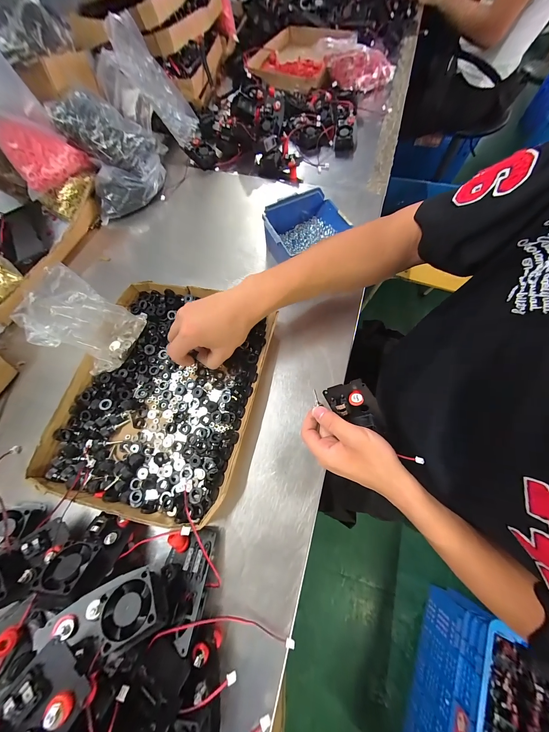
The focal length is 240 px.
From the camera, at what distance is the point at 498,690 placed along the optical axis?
69.8 centimetres

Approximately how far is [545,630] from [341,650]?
99.6 cm

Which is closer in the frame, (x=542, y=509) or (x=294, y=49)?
(x=542, y=509)

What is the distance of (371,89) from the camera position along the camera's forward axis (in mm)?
626

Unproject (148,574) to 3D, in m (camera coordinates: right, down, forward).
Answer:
(-0.117, 0.193, 0.224)

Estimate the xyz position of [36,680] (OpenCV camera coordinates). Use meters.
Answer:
(-0.169, 0.223, 0.171)

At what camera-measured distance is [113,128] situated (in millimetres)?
469

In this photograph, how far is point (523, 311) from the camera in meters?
0.212

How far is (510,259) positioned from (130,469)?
475 millimetres

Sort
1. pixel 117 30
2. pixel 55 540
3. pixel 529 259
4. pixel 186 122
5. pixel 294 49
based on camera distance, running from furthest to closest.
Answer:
1. pixel 294 49
2. pixel 186 122
3. pixel 117 30
4. pixel 55 540
5. pixel 529 259

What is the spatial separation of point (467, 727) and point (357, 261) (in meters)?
1.074

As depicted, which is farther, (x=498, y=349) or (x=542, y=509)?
(x=498, y=349)

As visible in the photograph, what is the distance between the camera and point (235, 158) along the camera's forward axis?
561 mm

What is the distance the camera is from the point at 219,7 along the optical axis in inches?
28.10

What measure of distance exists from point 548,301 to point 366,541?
106.2cm

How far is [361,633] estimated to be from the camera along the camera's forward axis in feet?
2.808

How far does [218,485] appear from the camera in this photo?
297 mm

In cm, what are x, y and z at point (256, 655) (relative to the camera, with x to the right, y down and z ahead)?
(-1.8, 29.5, 24.6)

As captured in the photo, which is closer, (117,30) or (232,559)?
(232,559)

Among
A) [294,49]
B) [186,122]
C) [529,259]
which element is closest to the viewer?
[529,259]

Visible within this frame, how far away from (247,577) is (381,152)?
829 millimetres

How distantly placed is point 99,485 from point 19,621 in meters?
0.117

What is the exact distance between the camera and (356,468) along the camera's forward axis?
269mm
